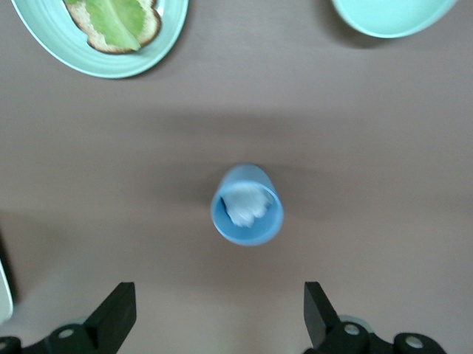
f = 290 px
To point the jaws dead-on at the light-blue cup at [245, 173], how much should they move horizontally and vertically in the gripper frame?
In the tool frame, pointing the fingers straight at the light-blue cup at [245, 173] calls for a shift of 0.018 metres to the right and 0.054 metres up.
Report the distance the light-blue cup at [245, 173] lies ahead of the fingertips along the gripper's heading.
I'd say 0.192 metres.
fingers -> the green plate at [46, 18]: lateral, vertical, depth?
Move the gripper 0.215 metres to the left, 0.236 metres up and 0.190 metres forward.
